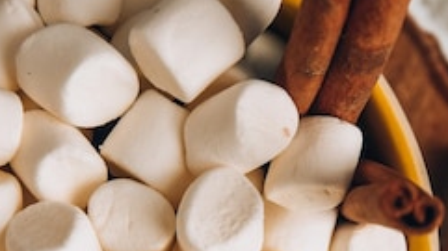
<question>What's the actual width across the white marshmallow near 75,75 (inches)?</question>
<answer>0.5</answer>
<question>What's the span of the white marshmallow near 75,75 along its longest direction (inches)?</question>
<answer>0.7</answer>
